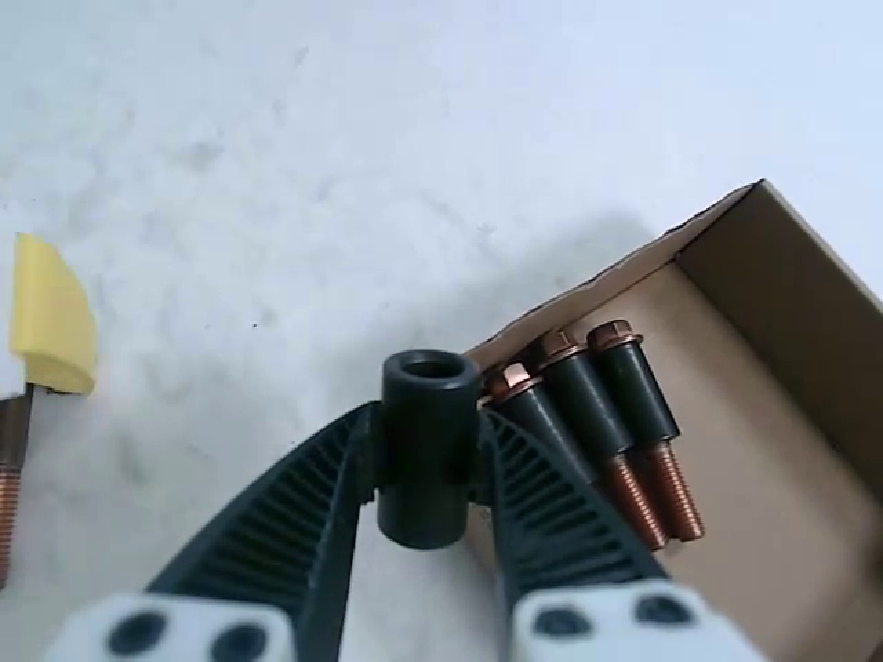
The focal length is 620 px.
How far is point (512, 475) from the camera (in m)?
0.108
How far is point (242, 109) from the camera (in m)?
0.242
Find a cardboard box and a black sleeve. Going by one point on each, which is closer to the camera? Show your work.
Cardboard box: at (774, 317), depth ≈ 23.8 cm
Black sleeve: at (425, 454), depth ≈ 12.4 cm
Compare the depths: 12.4 < 23.8
Answer: black sleeve
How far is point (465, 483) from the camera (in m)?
0.130
